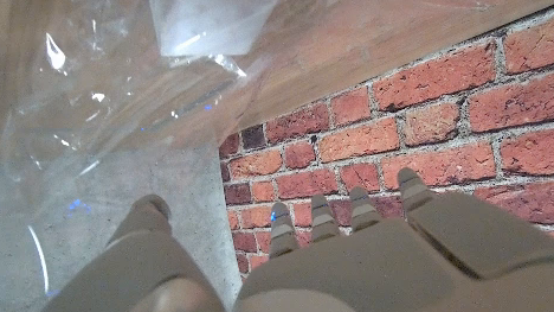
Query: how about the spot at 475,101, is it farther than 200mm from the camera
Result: yes
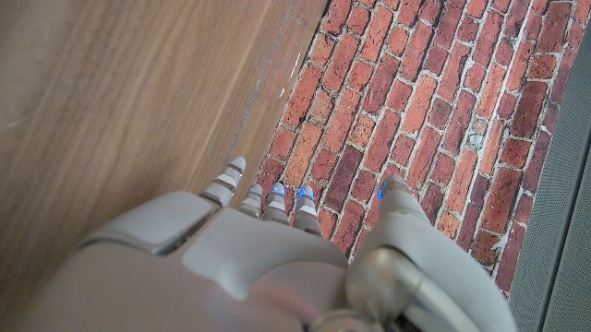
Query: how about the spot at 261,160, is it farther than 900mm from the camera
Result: no
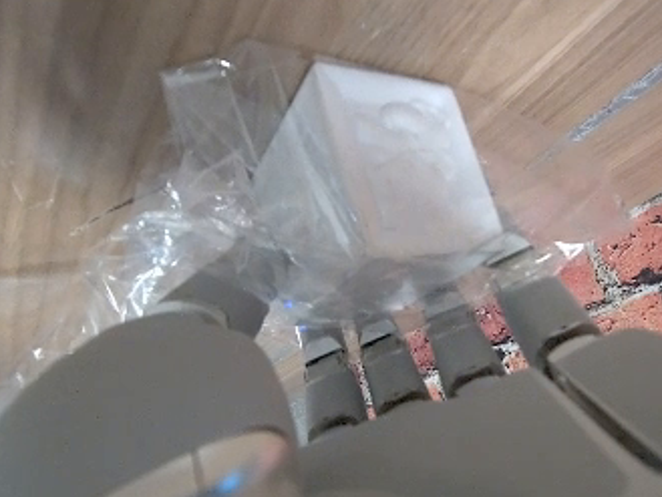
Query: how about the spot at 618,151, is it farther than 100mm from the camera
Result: yes
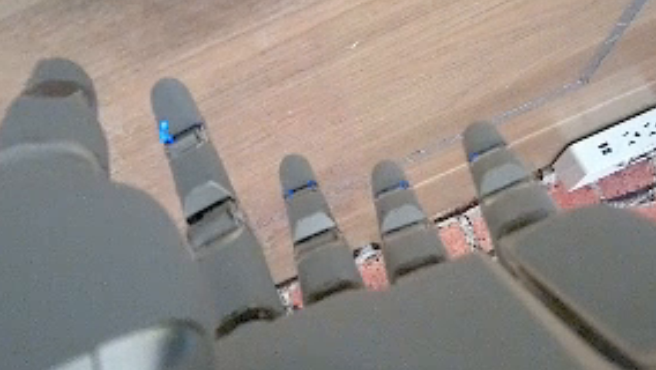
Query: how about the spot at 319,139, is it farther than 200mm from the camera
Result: yes
